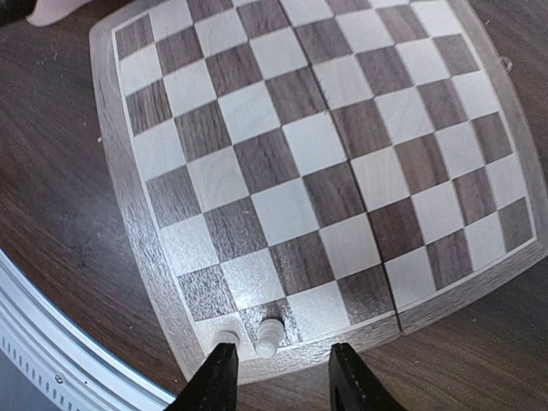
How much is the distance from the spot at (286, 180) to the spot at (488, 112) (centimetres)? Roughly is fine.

14cm

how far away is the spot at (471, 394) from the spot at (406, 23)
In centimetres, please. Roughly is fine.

30cm

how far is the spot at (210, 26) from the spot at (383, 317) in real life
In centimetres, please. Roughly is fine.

21cm

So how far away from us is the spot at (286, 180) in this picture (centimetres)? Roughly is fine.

16cm

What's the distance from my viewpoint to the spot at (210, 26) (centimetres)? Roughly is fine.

16cm

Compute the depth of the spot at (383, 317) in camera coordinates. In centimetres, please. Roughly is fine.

16cm

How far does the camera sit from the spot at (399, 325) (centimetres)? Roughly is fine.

16cm

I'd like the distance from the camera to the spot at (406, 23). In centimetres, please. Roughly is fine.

16cm

